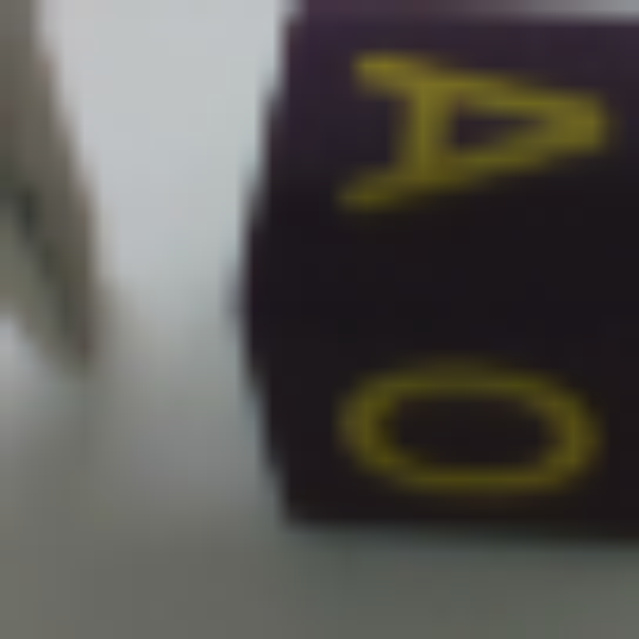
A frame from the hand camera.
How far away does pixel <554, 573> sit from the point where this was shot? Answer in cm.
17.6
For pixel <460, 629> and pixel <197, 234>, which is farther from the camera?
pixel <197, 234>
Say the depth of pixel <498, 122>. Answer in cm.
16.3
